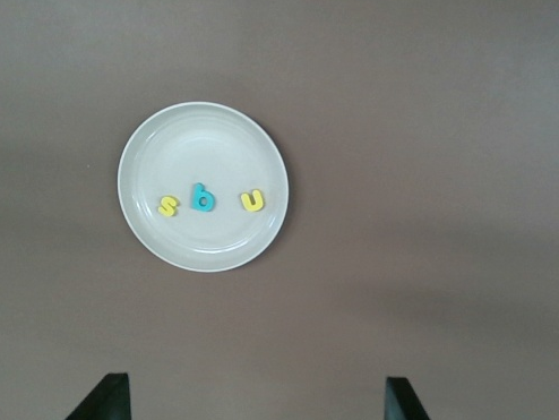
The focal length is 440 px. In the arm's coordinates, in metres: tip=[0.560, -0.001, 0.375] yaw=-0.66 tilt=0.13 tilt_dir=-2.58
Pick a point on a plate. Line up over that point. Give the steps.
Plate: pixel (203, 174)
Where the gripper would land: (292, 202)
Error right in the picture ≈ -0.106 m
Error up in the picture ≈ 0.034 m
Picture right, in the arm's axes = (cos(yaw), sin(yaw)) = (cos(-0.66), sin(-0.66)) = (0.790, -0.613)
Picture up, in the arm's axes = (-sin(yaw), cos(yaw)) = (0.613, 0.790)
Move = error right · picture right + error up · picture up = -0.106 · (0.790, -0.613) + 0.034 · (0.613, 0.790) = (-0.063, 0.092) m
Target = tip + move = (0.560, -0.001) + (-0.063, 0.092) = (0.497, 0.091) m
Distance to move = √((-0.063)² + 0.092²) = 0.112 m
Already lined up (within 0.02 m)? 0.112 ≥ 0.02, so no
